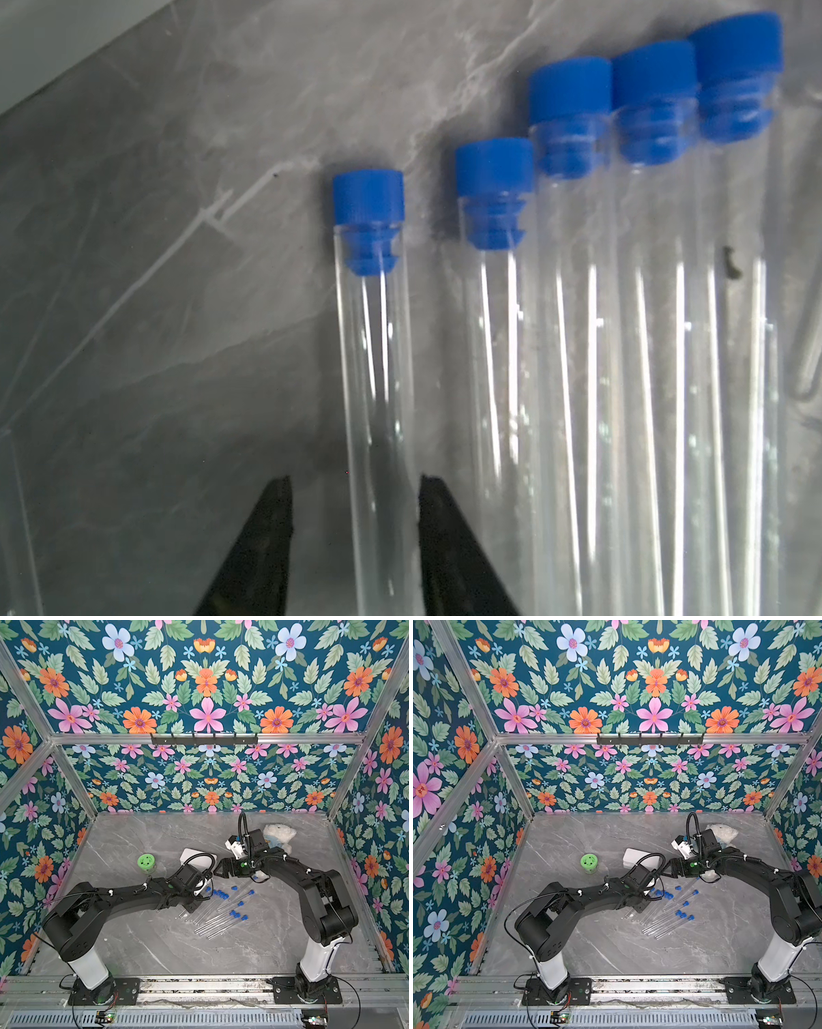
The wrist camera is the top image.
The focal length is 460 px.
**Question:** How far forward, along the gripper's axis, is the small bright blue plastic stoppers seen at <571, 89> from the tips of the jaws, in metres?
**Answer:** About 0.030 m.

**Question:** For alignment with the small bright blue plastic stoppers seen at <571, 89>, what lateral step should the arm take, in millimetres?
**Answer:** It's 41 mm right.

